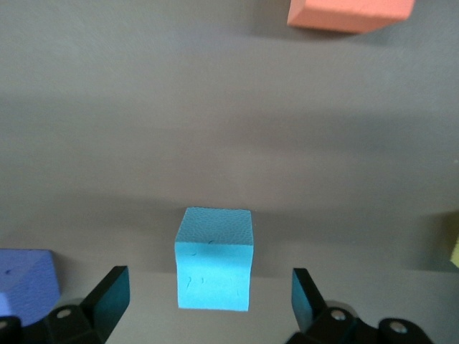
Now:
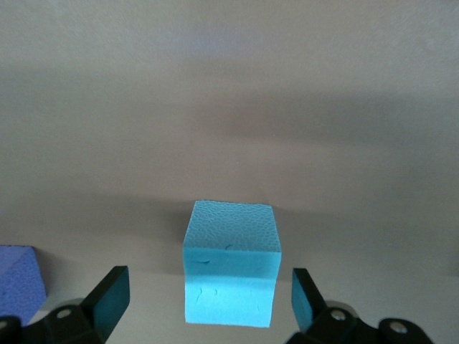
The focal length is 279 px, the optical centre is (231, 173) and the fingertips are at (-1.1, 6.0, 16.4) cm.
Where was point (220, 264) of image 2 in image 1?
[205, 255]
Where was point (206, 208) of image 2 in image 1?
[195, 213]
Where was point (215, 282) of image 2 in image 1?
[201, 271]
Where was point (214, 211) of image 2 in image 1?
[201, 215]
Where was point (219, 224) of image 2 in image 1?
[205, 225]
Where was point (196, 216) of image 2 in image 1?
[186, 219]
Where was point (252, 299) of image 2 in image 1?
[233, 286]
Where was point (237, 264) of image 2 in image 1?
[219, 255]
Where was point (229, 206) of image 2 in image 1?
[215, 211]
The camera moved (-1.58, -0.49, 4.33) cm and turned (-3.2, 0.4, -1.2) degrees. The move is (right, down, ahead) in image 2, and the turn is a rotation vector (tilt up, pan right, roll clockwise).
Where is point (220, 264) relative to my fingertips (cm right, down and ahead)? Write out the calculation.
In image 1: (205, 255)
Lens distortion: small
Without the rotation = (205, 255) rotated by (3.2, -0.4, 1.2) degrees = (202, 238)
Disparity in y = 238 - 264 = -26 px
Pixels from centre = 238 - 173 = 65 px
Depth = (focal length * move down - pixels from centre * move ahead) / disparity = (279 * (-0.49) - 65 * 4.33) / (-26) = (-136.71 - 281.45) / (-26) = -418.16 / (-26) = 16.1 cm
Right of the camera = (x - centre x) * depth / focal length = (220 - 231) * 16.1 / 279 = -0.6 cm
Down from the camera = (y - centre y) * depth / focal length = (264 - 173) * 16.1 / 279 = 5.3 cm
Offset = (right, down, depth) - fingertips = (-0.6, 5.3, 16.1) - (-1.1, 6.0, 16.4) = (0.5, -0.7, -0.3) cm
Between the fingers? yes
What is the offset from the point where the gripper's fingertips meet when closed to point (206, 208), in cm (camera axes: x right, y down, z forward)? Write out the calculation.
In image 1: (195, 213)
Lens distortion: small
Without the rotation = (195, 213) rotated by (3.2, -0.4, 1.2) degrees = (193, 196)
Disparity in x = 193 - 206 = -13 px
Pixels from centre = 193 - 231 = -38 px
Depth = (focal length * move right - pixels from centre * move ahead) / disparity = (279 * (-1.58) - (-38) * 4.33) / (-13) = (-440.82 - (-164.54)) / (-13) = -276.28 / (-13) = 21.3 cm
Right of the camera = (x - centre x) * depth / focal length = (206 - 231) * 21.3 / 279 = -1.9 cm
Down from the camera = (y - centre y) * depth / focal length = (208 - 173) * 21.3 / 279 = 2.7 cm
Offset = (right, down, depth) - fingertips = (-1.9, 2.7, 21.3) - (-1.1, 6.0, 16.4) = (-0.8, -3.3, 4.9) cm
Between the fingers? no
